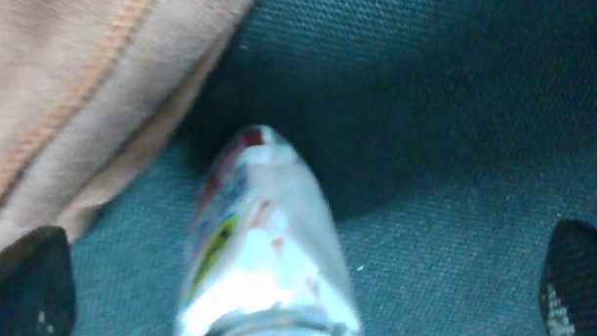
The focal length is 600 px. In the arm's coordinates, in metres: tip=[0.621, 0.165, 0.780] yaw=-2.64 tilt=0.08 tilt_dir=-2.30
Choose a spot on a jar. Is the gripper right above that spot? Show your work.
Jar: at (263, 254)
Where the gripper would land: (303, 265)
Offset right in the image ~ -0.009 m
Offset up in the image ~ 0.007 m
Image right, in the arm's axes = (cos(yaw), sin(yaw)) = (cos(-2.64), sin(-2.64)) = (-0.877, -0.481)
Image up, in the arm's axes = (-sin(yaw), cos(yaw)) = (0.481, -0.877)
Move = offset right * image right + offset up * image up = -0.009 * (-0.877, -0.481) + 0.007 * (0.481, -0.877) = (0.011, -0.002) m
New position = tip + move = (0.621, 0.165) + (0.011, -0.002) = (0.632, 0.163) m
Length of the move = sqrt(0.011**2 + (-0.002)**2) = 0.011 m
Lined up (within 0.02 m)? 0.011 < 0.02, so yes
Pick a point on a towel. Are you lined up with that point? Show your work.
Towel: at (66, 28)
Where the gripper would land: (303, 265)
Offset right in the image ~ -0.048 m
Offset up in the image ~ 0.045 m
Image right, in the arm's axes = (cos(yaw), sin(yaw)) = (cos(-2.64), sin(-2.64)) = (-0.877, -0.481)
Image up, in the arm's axes = (-sin(yaw), cos(yaw)) = (0.481, -0.877)
Move = offset right * image right + offset up * image up = -0.048 * (-0.877, -0.481) + 0.045 * (0.481, -0.877) = (0.064, -0.016) m
New position = tip + move = (0.621, 0.165) + (0.064, -0.016) = (0.685, 0.149) m
Length of the move = sqrt(0.064**2 + (-0.016)**2) = 0.066 m
Lined up (within 0.02 m)? 0.066 >= 0.02, so no
